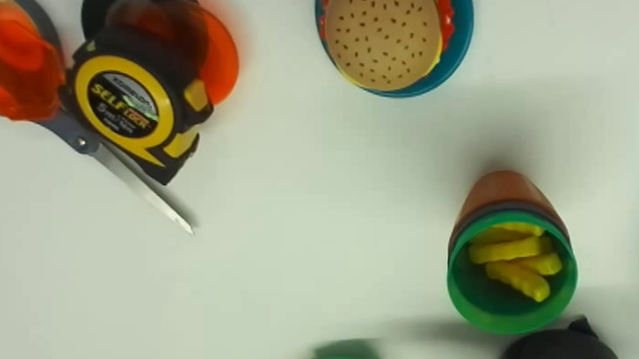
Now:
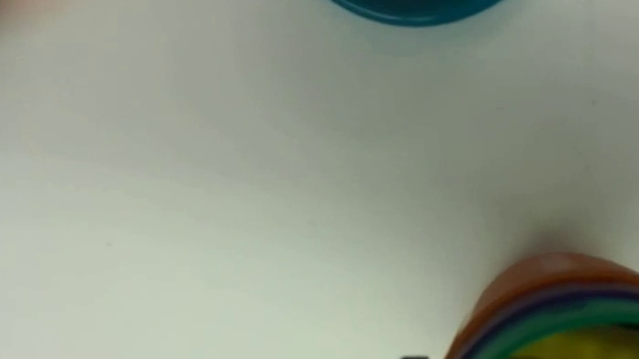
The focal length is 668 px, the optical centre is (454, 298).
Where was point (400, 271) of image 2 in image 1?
[423, 196]
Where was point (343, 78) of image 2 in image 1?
[378, 113]
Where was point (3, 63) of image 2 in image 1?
[212, 133]
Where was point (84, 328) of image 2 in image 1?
[274, 249]
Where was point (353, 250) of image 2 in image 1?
[398, 190]
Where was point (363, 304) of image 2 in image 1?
[408, 214]
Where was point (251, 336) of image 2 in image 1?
[356, 239]
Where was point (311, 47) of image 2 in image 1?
[360, 101]
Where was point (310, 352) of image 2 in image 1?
[387, 241]
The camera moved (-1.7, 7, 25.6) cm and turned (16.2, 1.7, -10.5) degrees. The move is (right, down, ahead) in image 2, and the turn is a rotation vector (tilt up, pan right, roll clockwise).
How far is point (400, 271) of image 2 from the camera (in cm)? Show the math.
Match in image 1: (423, 196)
Lens distortion: small
Without the rotation = (423, 196) rotated by (-16.2, -1.7, 10.5) degrees = (405, 379)
Shift in y = 379 - 271 = 108 px
Pixels from centre = 379 - 298 = 81 px
Depth = (focal length · move down - pixels from centre · move ahead) / shift = (668 · 7 - 81 · 25.6) / 108 = (4676 - 2073.6) / 108 = 2602.4 / 108 = 24.1 cm
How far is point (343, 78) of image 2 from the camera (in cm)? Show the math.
Match in image 1: (378, 113)
Lens distortion: small
Without the rotation = (378, 113) rotated by (-16.2, -1.7, 10.5) degrees = (378, 293)
Shift in y = 293 - 78 = 215 px
Pixels from centre = 293 - 298 = -5 px
Depth = (focal length · move down - pixels from centre · move ahead) / shift = (668 · 7 - (-5) · 25.6) / 215 = (4676 - (-128)) / 215 = 4804 / 215 = 22.3 cm
